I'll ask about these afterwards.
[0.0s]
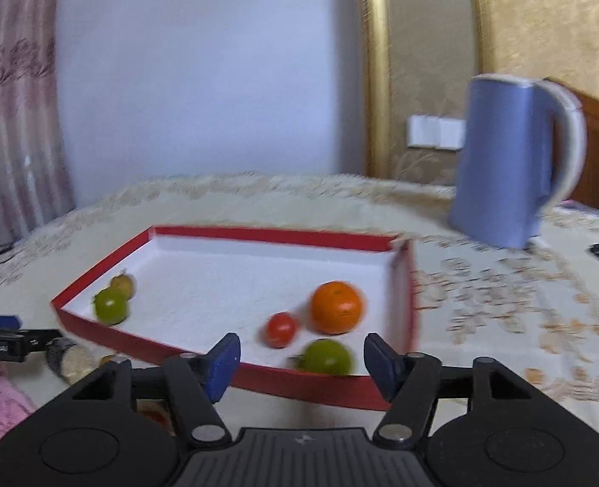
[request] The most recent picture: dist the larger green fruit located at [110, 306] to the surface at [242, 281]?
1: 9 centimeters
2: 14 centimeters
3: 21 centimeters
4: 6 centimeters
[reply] 2
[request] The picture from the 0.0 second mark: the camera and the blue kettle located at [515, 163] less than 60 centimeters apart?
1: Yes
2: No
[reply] 1
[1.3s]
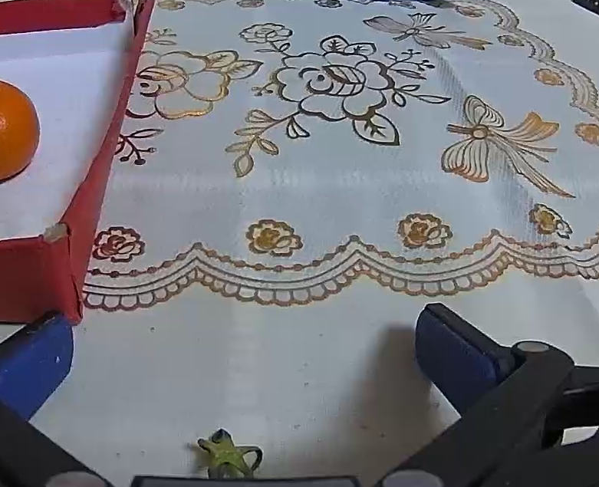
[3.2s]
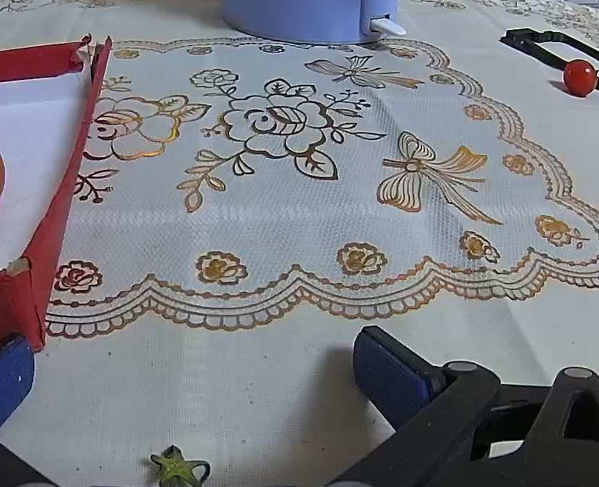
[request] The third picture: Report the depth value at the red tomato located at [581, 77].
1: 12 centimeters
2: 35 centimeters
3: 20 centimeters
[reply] 2
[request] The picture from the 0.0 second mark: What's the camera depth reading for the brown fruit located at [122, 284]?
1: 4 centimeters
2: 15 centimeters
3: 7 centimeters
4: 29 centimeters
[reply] 4
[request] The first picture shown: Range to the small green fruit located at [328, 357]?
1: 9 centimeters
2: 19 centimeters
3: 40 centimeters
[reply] 2
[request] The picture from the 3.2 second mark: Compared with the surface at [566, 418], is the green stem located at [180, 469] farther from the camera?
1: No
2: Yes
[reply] 2
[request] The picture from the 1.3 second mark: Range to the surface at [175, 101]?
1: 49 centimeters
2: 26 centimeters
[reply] 2
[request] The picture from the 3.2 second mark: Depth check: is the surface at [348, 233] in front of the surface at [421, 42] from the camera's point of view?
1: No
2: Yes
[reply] 2
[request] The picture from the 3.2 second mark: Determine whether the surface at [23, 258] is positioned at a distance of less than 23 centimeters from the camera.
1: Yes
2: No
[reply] 1
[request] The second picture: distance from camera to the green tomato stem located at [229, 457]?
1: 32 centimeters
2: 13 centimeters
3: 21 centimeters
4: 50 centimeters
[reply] 2
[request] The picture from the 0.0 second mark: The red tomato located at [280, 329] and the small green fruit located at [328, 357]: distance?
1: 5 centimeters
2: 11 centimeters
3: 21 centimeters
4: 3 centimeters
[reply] 1
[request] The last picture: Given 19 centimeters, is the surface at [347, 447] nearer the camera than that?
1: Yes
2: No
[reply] 1
